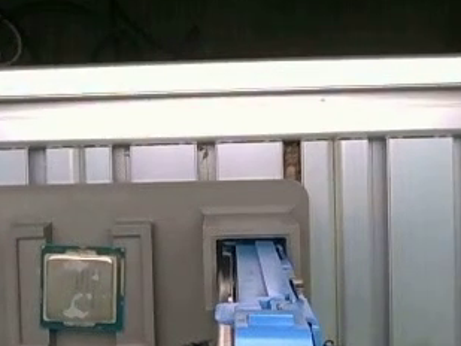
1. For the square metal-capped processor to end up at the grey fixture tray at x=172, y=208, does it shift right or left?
right
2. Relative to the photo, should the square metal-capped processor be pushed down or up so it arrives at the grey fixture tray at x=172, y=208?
up
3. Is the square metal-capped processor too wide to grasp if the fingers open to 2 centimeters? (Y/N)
Y
